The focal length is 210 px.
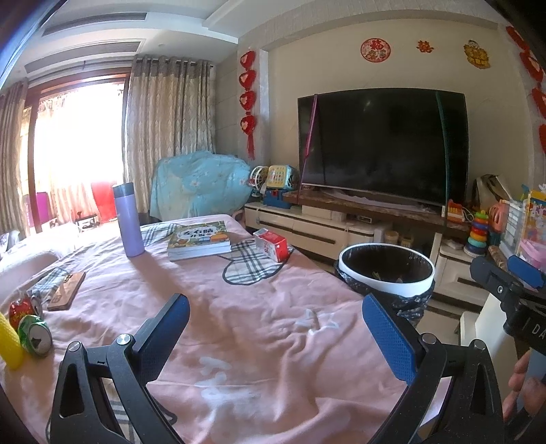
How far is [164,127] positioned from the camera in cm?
199.9

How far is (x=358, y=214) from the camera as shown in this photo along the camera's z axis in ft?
3.858

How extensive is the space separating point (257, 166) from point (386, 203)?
1.181m

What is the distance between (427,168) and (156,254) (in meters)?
1.339

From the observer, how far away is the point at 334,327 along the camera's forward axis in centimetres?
26.0

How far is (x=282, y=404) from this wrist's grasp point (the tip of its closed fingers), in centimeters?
13.5

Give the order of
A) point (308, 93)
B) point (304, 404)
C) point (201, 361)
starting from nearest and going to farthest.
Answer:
point (304, 404) < point (201, 361) < point (308, 93)

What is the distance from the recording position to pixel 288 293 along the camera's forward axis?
34.4cm

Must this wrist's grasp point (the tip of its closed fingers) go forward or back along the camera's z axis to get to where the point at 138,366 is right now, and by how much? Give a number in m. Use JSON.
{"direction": "back", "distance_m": 0.076}

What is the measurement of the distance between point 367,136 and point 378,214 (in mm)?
519

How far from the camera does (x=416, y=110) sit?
2.780 feet

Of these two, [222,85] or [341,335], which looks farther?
[222,85]

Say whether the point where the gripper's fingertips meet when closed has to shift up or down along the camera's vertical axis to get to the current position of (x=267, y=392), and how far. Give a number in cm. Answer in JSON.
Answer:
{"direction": "down", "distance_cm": 12.7}

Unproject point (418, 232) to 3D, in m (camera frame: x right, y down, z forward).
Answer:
(0.881, -0.015, 1.091)

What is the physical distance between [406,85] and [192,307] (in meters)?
1.610

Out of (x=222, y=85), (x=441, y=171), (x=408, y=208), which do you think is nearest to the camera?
(x=441, y=171)

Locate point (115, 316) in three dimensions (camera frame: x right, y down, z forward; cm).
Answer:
(-27.1, 13.9, 26.0)

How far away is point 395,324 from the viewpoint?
0.074 metres

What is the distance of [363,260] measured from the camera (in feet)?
1.523

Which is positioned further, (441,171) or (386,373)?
(441,171)

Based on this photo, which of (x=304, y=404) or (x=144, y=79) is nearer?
(x=304, y=404)

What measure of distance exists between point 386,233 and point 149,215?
2.339 metres

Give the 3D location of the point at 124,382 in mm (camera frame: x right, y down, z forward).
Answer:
(-48, 46, 40)

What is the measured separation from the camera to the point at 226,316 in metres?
0.293

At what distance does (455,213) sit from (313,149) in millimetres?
1072

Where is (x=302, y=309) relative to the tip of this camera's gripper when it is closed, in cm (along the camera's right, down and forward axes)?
(4.0, 7.8, 17.1)

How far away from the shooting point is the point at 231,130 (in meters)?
2.260
